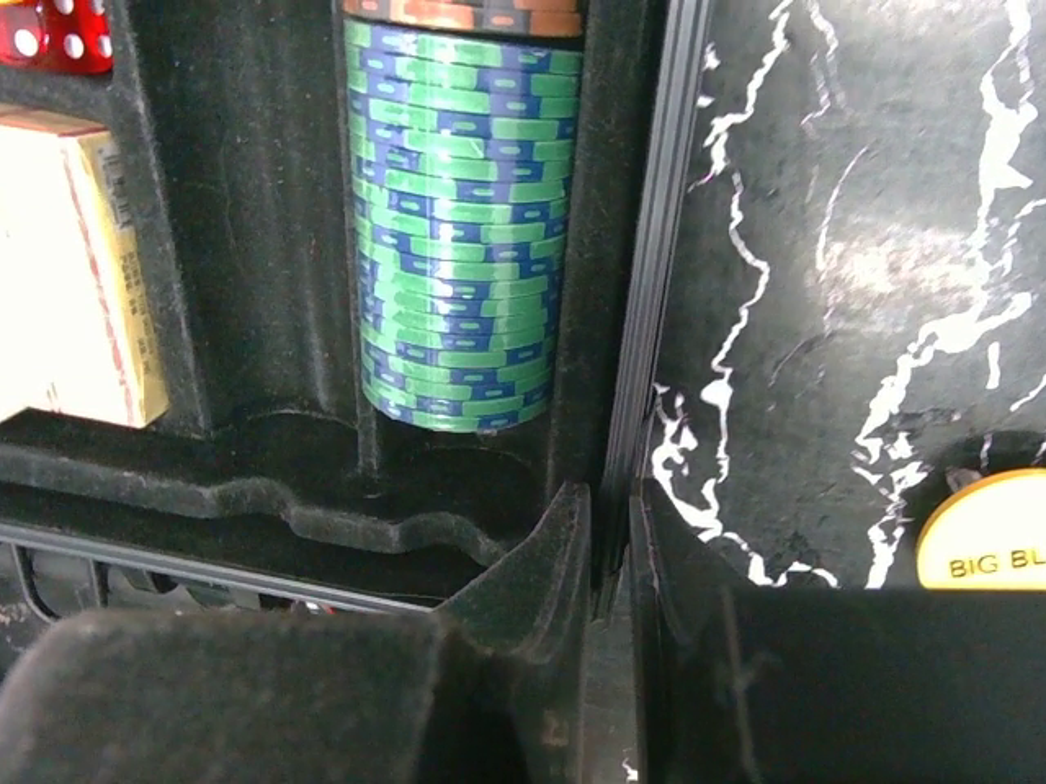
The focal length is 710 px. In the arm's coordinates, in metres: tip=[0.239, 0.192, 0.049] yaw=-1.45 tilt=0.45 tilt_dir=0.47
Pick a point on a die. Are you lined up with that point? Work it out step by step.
Die: at (36, 33)
Going straight down, the gripper lands at: (612, 407)
Gap right in the picture ≈ -0.104 m
Gap up in the picture ≈ 0.085 m
Picture right, in the arm's axes = (cos(yaw), sin(yaw)) = (cos(-1.45), sin(-1.45)) = (0.121, -0.993)
Picture up, in the arm's axes = (-sin(yaw), cos(yaw)) = (0.993, 0.121)
Move = gap right · picture right + gap up · picture up = -0.104 · (0.121, -0.993) + 0.085 · (0.993, 0.121) = (0.072, 0.114) m
Goal = tip + move = (0.239, 0.192) + (0.072, 0.114) = (0.311, 0.306) m
Distance to move = √(0.072² + 0.114²) = 0.135 m
Lined up (within 0.02 m)? 0.135 ≥ 0.02, so no
